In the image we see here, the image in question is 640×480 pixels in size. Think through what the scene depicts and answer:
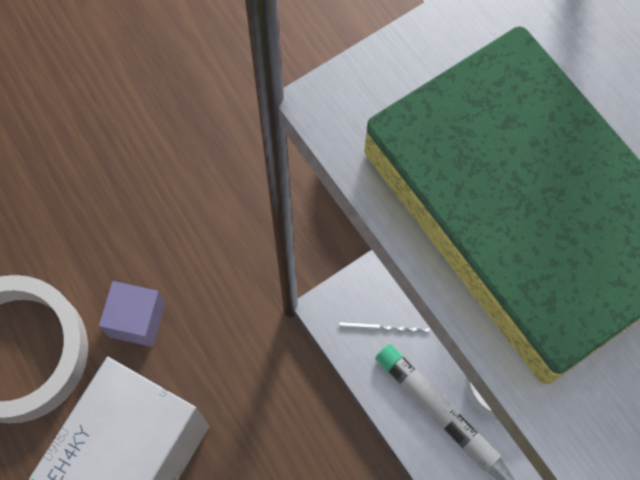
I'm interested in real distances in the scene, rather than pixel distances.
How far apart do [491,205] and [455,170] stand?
1.8cm

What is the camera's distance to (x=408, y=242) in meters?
0.356

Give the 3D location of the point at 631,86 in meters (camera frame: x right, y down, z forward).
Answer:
(0.122, -0.060, 0.378)

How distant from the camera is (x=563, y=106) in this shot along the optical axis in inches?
13.64

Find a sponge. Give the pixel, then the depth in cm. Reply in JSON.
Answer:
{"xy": [521, 198], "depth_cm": 33.5}

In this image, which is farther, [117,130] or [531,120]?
[117,130]

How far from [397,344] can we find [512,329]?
1.070 ft

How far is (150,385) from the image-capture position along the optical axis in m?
0.583

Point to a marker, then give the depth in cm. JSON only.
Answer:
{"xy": [443, 413], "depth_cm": 62.4}

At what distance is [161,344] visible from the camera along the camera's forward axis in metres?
0.671

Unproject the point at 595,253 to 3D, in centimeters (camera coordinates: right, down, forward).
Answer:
(9.4, 0.5, 32.8)

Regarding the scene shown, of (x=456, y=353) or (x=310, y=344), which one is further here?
(x=310, y=344)

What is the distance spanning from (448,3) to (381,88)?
0.156 feet

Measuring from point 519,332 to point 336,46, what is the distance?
0.462 metres

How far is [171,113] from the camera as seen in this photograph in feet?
2.393

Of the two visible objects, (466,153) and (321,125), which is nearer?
(466,153)

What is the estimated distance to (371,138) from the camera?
34.8 cm

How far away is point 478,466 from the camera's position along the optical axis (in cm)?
62.7

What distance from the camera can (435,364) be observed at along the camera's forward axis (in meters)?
0.649
